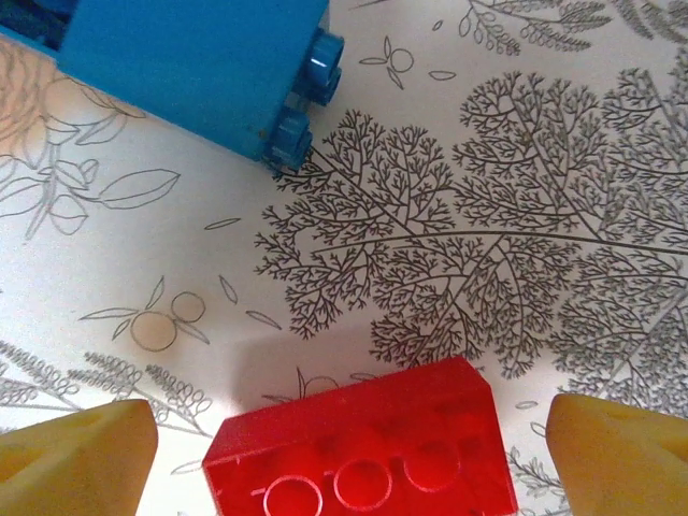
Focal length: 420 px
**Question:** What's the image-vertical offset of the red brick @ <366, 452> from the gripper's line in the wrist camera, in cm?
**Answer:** 0.4 centimetres down.

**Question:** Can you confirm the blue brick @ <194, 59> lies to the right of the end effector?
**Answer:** No.

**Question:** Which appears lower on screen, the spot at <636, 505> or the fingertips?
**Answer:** The spot at <636, 505>.

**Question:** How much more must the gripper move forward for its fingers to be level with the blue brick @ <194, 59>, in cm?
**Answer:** 1.1 centimetres.

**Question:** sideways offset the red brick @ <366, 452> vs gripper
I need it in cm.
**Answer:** 0.3 centimetres right.

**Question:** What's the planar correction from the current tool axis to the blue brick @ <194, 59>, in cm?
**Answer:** 2.8 centimetres left, then 7.2 centimetres up.

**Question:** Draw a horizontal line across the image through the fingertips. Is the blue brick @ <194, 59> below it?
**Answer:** No.

